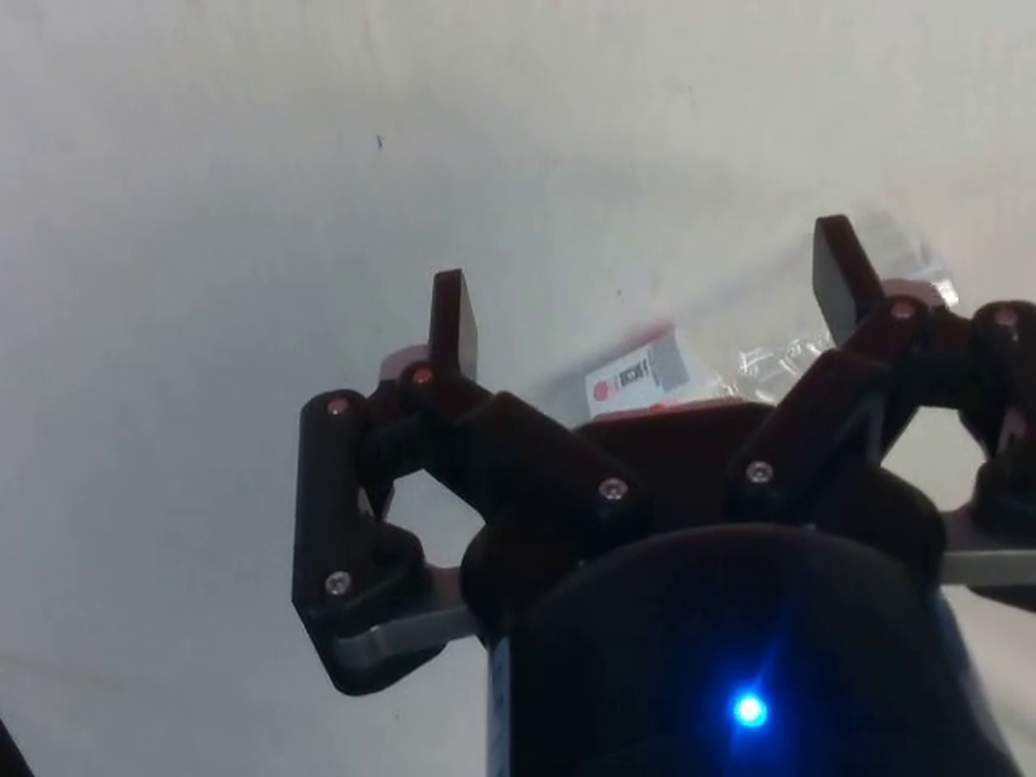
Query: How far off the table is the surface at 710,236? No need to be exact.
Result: 0.00 m
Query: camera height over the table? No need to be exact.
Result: 0.39 m
